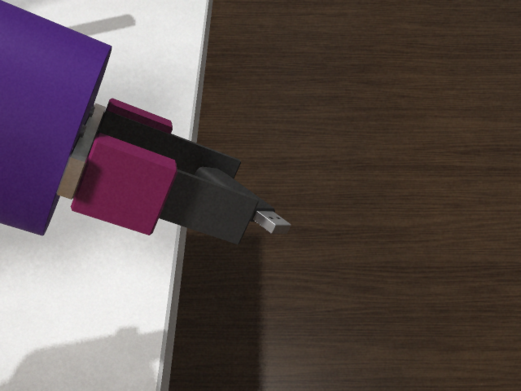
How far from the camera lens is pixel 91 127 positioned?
23.8 centimetres

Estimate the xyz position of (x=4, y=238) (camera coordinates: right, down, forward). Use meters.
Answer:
(-0.163, 0.027, 0.362)

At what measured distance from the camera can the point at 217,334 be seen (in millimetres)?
1215

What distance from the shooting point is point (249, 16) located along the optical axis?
212.8 centimetres

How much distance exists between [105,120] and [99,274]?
119 millimetres

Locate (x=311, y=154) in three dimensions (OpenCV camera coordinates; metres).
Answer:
(0.144, -0.116, 1.607)

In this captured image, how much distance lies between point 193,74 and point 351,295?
902mm

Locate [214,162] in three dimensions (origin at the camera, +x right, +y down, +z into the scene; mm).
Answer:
(-23, -16, 278)

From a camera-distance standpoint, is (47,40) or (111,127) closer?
(47,40)

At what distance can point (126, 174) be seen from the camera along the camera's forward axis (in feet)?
0.680

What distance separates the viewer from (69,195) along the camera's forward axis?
201 mm

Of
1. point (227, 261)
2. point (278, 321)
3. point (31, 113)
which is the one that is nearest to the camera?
point (31, 113)

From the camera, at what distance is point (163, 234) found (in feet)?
1.198

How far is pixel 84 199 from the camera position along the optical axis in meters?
0.208

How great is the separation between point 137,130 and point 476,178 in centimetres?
143.1

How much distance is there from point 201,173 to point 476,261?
48.21 inches

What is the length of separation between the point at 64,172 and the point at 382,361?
1.086 metres

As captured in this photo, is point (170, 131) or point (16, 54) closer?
point (16, 54)

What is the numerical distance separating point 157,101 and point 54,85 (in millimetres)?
266

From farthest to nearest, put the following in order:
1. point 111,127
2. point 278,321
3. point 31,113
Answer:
1. point 278,321
2. point 111,127
3. point 31,113

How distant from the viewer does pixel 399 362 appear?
3.845ft

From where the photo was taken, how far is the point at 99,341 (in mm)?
313
